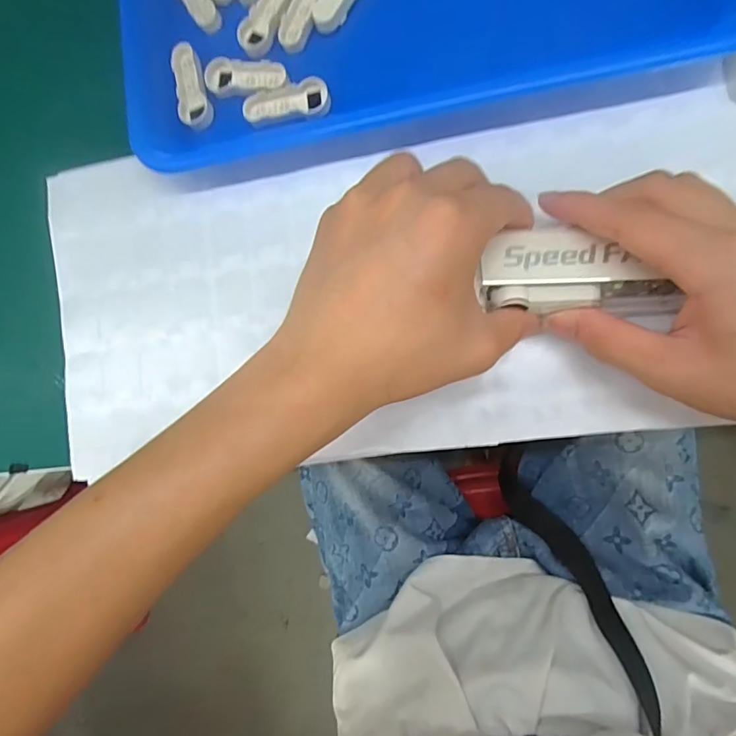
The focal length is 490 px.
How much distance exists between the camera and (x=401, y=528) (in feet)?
1.415

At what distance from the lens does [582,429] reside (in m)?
0.257

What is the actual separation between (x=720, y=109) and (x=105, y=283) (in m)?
0.361

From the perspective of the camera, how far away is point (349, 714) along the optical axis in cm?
43.0

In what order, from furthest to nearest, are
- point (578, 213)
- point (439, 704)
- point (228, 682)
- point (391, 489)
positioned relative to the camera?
point (228, 682)
point (391, 489)
point (439, 704)
point (578, 213)

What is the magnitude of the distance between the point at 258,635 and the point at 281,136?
3.399 feet

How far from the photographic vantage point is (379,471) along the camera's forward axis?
449 millimetres

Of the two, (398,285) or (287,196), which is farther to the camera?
(287,196)

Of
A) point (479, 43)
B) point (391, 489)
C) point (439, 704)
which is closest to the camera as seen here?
point (479, 43)

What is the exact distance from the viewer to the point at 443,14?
0.279 metres

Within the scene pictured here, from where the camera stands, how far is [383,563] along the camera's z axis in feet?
1.402

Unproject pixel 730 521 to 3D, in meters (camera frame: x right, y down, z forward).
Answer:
(0.651, 0.276, 0.877)

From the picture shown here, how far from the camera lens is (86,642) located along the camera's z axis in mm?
175

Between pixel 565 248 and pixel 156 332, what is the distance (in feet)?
0.786

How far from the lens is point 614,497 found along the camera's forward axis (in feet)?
1.333

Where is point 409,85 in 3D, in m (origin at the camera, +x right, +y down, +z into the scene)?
(0.024, -0.165, 0.285)

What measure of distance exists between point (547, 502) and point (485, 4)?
38.4 cm

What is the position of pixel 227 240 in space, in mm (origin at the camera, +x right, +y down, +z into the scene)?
(-86, -78, 298)

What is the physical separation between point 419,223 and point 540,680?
1.120ft

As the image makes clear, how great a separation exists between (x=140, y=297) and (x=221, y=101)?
0.424 ft

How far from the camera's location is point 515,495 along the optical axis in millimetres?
468

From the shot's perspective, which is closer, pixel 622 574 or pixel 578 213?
pixel 578 213

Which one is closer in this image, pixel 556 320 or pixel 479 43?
pixel 556 320
